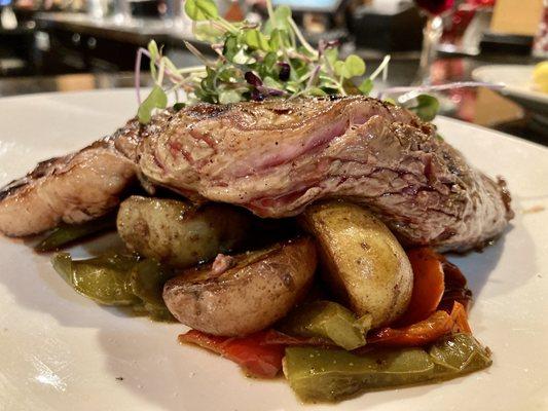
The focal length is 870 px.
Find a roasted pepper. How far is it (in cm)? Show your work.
Pixel: (378, 367)
Endpoints: (286, 377), (489, 355)
Span in the image = √((489 - 286)² + (377 - 355)²) = 204 px
Actual span ≈ 5.9 cm
Distance from the camera = focal length × actual span / span in the image = 870 × 5.9 / 204 = 25.2 cm
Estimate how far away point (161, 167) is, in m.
0.276
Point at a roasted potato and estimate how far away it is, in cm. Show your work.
Pixel: (243, 289)
Endpoints: (172, 312), (315, 265)
Span in the image = √((315 - 172)² + (312 - 265)²) = 151 px
Actual span ≈ 4.6 cm
Distance from the camera = focal length × actual span / span in the image = 870 × 4.6 / 151 = 26.5 cm
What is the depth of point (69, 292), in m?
0.296
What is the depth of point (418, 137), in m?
0.284
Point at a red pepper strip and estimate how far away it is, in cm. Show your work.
Pixel: (243, 351)
Endpoints: (179, 335), (281, 362)
Span in the image = √((281 - 179)² + (362 - 335)²) = 106 px
Actual span ≈ 3.2 cm
Distance from the camera = focal length × actual span / span in the image = 870 × 3.2 / 106 = 26.3 cm
